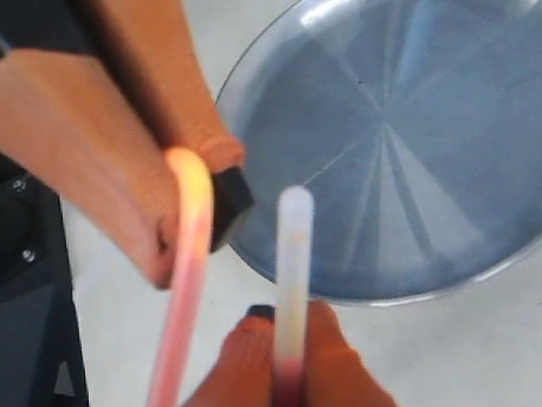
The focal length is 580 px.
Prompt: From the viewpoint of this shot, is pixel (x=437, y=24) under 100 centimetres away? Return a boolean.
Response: True

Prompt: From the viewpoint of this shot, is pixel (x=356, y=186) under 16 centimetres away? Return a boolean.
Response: False

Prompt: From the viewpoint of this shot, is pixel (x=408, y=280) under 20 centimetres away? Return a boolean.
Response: False

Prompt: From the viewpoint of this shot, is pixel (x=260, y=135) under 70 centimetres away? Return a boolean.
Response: True

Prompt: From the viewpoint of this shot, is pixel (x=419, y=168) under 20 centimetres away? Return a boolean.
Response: False

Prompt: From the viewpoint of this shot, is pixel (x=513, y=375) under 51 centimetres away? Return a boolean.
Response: True

